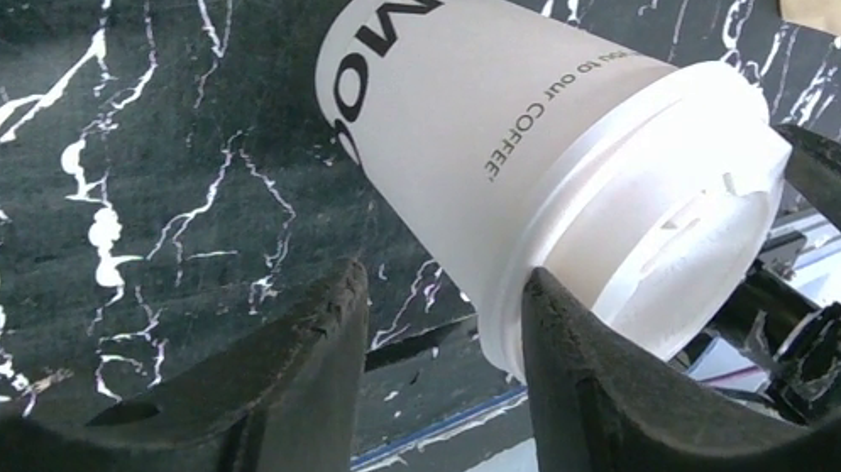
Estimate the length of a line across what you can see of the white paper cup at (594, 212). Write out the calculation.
Actual span ≈ 12.0 cm
Edge pixels: (338, 135), (752, 260)
Span in the image = √((752 − 338)² + (260 − 135)²) = 432 px
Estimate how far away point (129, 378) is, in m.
0.246
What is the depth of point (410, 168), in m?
0.181
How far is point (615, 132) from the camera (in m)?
0.145
